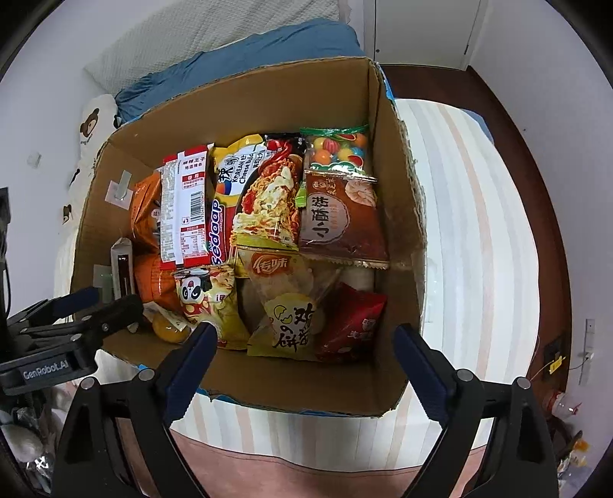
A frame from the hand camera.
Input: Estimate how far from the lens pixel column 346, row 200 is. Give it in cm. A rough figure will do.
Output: 20 cm
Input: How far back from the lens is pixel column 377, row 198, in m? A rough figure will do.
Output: 0.21 m
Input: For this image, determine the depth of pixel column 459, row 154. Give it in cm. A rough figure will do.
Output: 24 cm
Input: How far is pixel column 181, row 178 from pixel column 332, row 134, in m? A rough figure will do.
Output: 0.19 m
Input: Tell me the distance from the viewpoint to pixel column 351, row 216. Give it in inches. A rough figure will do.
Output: 8 in
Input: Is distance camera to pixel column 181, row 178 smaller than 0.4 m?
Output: yes
